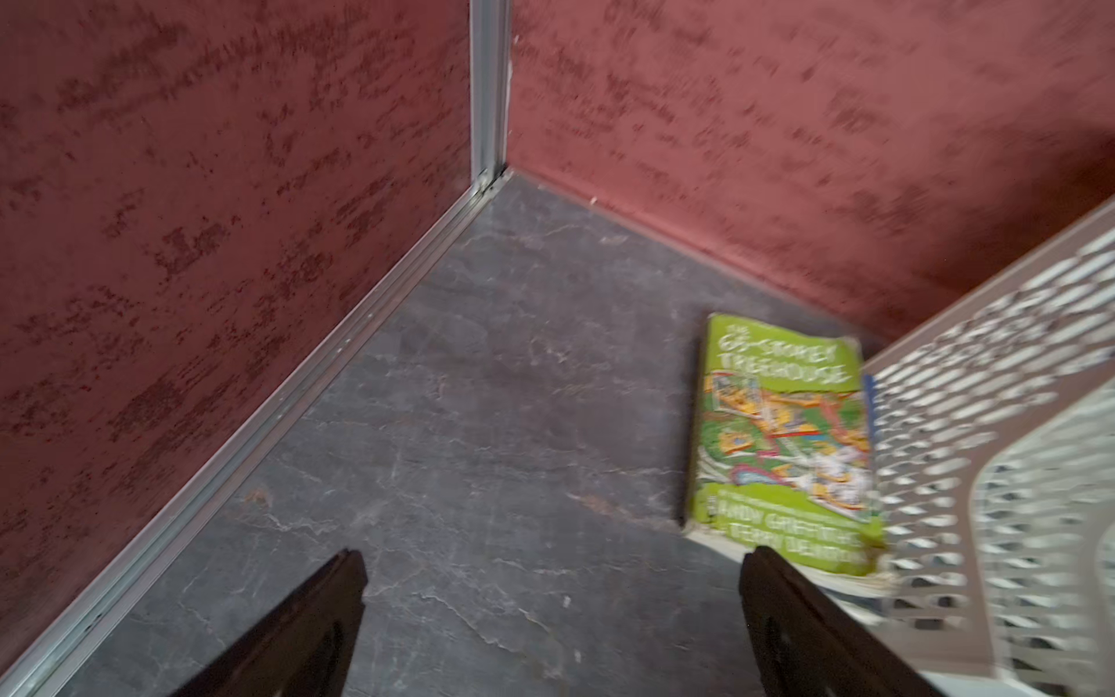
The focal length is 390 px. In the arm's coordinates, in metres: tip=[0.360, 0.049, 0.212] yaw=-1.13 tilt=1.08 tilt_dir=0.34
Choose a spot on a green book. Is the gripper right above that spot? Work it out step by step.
Green book: pixel (780, 468)
Spot straight below the gripper: (501, 609)
Gap right in the image ~ 0.203 m
Gap up in the image ~ 0.084 m
Image right, in the arm's axes = (cos(yaw), sin(yaw)) = (cos(-1.13), sin(-1.13)) = (0.427, -0.904)
Image up, in the arm's axes = (-sin(yaw), cos(yaw)) = (0.904, 0.427)
Move = gap right * image right + gap up * image up = 0.203 * (0.427, -0.904) + 0.084 * (0.904, 0.427) = (0.163, -0.148) m
New position = tip + move = (0.360, 0.049) + (0.163, -0.148) = (0.523, -0.099) m
Distance to move = sqrt(0.163**2 + (-0.148)**2) = 0.220 m
Lined up (within 0.02 m)? 0.220 >= 0.02, so no
